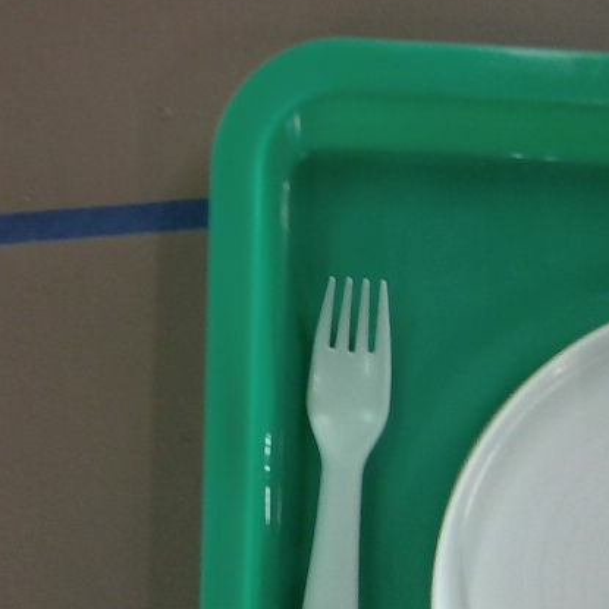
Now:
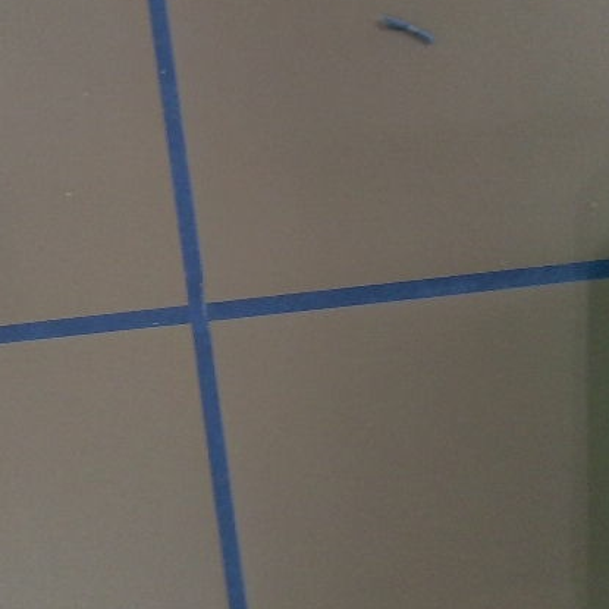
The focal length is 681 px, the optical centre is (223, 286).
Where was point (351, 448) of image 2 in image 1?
out of view
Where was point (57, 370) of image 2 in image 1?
out of view
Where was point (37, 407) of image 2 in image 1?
out of view
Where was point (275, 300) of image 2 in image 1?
out of view
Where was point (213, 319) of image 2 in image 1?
out of view
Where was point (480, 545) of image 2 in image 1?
out of view
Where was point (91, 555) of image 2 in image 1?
out of view
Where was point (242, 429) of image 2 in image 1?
out of view
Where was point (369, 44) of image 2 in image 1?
out of view
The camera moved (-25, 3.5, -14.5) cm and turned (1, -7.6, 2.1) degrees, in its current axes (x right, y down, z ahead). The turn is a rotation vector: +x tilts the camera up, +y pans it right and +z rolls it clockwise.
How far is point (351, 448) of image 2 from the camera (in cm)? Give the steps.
Same point in image 1: out of view, so can't triangulate
Depth ≈ 37.1 cm
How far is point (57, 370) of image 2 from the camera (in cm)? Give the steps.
Same point in image 1: out of view, so can't triangulate
Depth ≈ 38.5 cm
